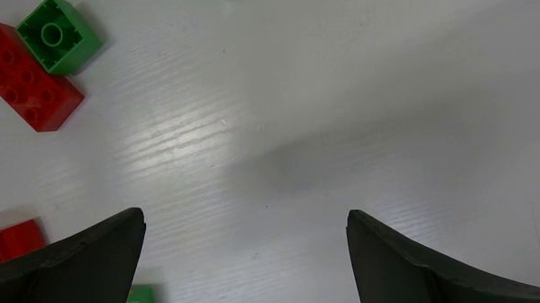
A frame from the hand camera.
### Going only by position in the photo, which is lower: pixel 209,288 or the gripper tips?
In the photo, pixel 209,288 appears lower than the gripper tips.

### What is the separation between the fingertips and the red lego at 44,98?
153 millimetres in a straight line.

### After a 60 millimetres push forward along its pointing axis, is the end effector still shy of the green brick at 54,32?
Yep

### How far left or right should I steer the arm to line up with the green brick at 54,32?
About 116 millimetres to the left.

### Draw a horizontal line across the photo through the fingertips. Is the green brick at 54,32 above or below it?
In the photo, the green brick at 54,32 is above the fingertips.

